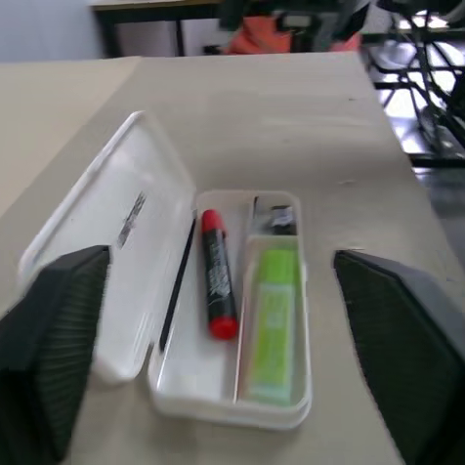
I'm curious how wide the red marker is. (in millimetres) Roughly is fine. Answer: 16 mm
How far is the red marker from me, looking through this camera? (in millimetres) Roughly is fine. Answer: 247 mm
